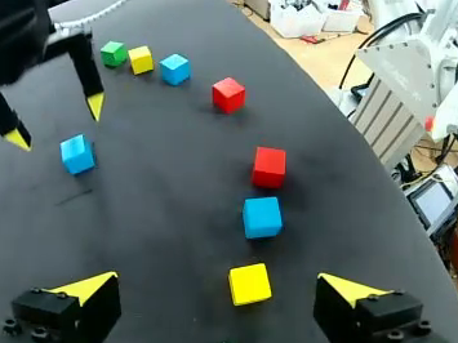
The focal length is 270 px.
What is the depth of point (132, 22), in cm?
47.7
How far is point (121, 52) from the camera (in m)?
0.388
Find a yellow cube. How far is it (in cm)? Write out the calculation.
Pixel: (250, 283)
Edge pixels: (229, 288), (269, 280)
Span in pixels = √((269 - 229)² + (288 - 280)²) = 41 px
Physical span ≈ 3.4 cm
Depth = focal length · physical span / span in pixels = 270 · 3.4 / 41 = 22.4 cm
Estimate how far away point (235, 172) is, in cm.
30.2
